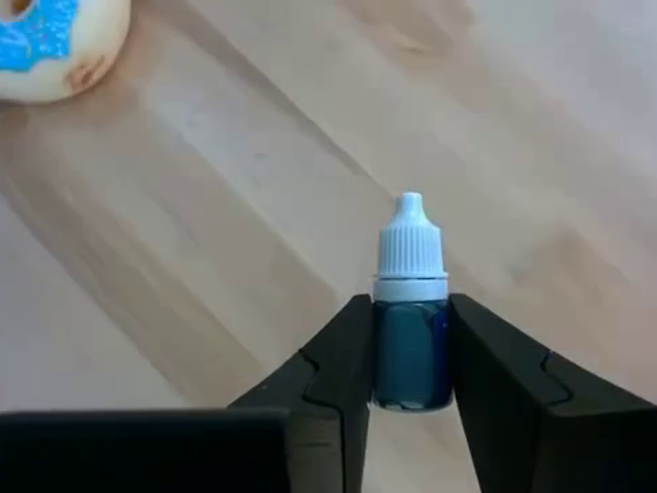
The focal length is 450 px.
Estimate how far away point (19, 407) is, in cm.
19.0
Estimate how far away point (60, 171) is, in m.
0.201
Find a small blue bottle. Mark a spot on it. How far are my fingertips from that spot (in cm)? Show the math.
Where the fingertips would meet: pixel (419, 320), depth ≈ 10.9 cm
Small blue bottle: pixel (411, 285), depth ≈ 9.8 cm
Ahead = object depth - fingertip depth = 9.8 - 10.9 = -1.1 cm
Right of the fingertips ≈ -0.3 cm
Down from the fingertips ≈ -1.0 cm
Distance = √(ahead² + right² + down²) = √((-1.1)² + (-0.3)² + (-1.0)²) = 1.5 cm
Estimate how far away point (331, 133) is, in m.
0.197
